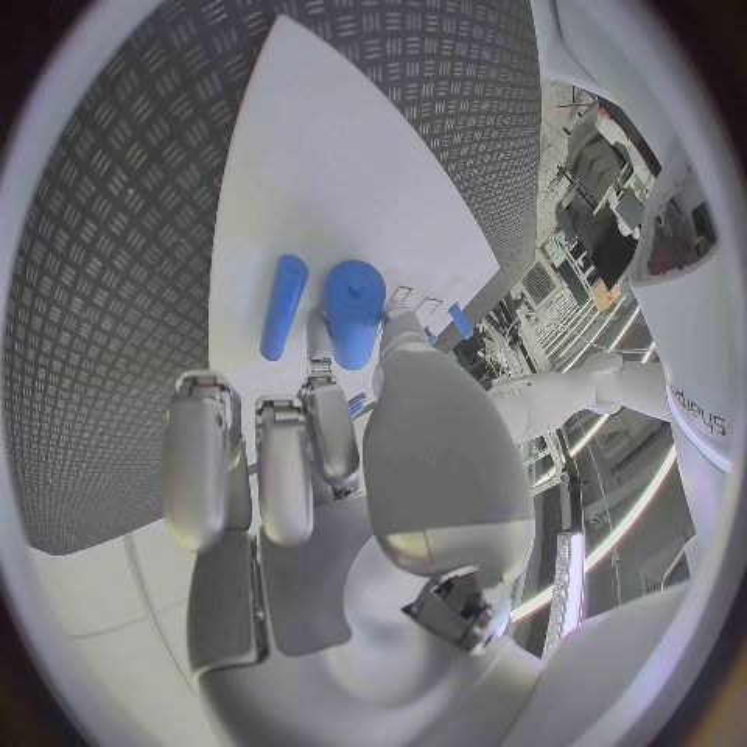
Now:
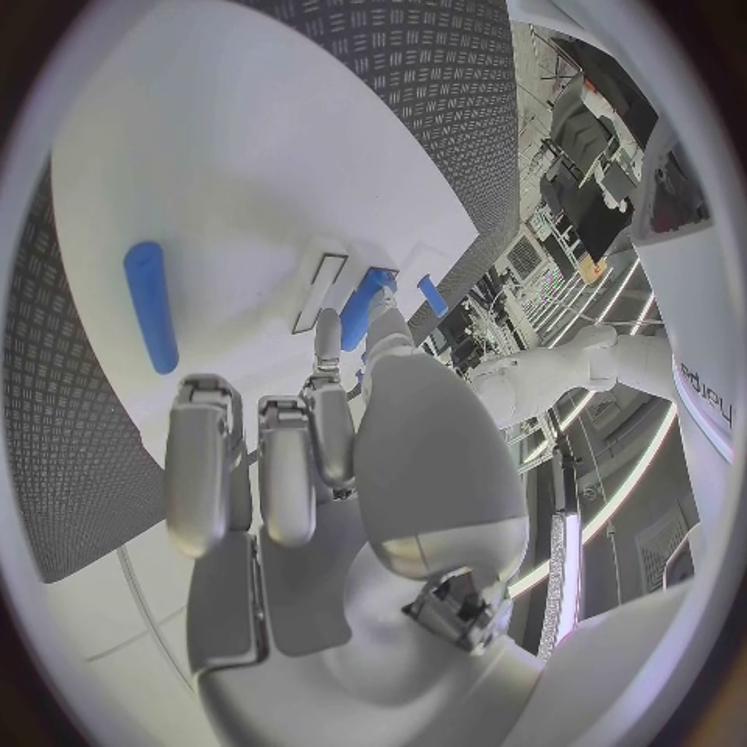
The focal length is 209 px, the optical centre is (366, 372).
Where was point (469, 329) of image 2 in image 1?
[482, 352]
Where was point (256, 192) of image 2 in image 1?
[336, 224]
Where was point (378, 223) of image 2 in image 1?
[420, 256]
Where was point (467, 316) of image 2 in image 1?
[481, 339]
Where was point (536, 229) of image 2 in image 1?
[550, 255]
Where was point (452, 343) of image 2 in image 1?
[464, 364]
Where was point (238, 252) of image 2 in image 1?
[313, 271]
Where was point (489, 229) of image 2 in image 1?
[506, 255]
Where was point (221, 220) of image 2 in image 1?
[306, 242]
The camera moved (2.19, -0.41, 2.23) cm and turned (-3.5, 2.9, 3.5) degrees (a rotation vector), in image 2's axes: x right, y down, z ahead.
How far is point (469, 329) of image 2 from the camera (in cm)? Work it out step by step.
Same point in image 1: (482, 352)
Lens distortion: too large to triangulate
Estimated depth ≈ 162.1 cm
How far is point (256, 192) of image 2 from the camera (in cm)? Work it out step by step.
Same point in image 1: (336, 224)
Lens distortion: too large to triangulate
Estimated depth ≈ 6.6 cm
